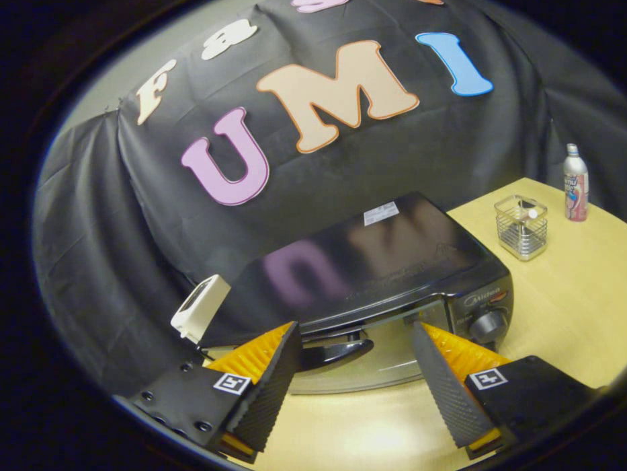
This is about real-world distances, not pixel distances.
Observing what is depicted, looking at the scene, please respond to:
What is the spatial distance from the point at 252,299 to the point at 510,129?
2.715 ft

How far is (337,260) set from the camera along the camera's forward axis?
234 millimetres

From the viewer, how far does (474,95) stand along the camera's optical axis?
37.9 centimetres

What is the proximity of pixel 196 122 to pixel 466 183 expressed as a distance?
896 mm

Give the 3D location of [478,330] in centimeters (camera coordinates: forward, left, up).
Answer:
(11.8, -12.2, -8.5)

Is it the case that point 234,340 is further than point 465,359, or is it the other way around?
point 234,340

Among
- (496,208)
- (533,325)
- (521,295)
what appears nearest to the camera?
(533,325)

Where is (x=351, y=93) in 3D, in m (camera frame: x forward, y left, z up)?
(0.460, -0.072, 0.431)

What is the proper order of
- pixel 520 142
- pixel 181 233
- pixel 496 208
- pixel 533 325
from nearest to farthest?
pixel 533 325
pixel 496 208
pixel 520 142
pixel 181 233

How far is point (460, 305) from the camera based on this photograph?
0.116m

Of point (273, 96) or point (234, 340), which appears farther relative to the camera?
point (273, 96)

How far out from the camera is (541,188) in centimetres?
37.5

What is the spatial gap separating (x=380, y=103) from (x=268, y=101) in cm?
30.6

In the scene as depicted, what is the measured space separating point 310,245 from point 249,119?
49.7 cm

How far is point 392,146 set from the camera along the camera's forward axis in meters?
0.520

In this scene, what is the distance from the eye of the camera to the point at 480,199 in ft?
1.704

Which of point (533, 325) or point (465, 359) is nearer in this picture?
point (465, 359)

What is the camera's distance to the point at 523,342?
0.519 feet

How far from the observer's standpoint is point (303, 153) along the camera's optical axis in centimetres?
57.3

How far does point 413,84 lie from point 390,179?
336 mm

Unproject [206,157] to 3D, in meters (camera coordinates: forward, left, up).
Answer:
(0.625, 0.366, 0.290)

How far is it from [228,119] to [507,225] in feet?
2.586

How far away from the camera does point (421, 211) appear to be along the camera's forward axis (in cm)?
23.7
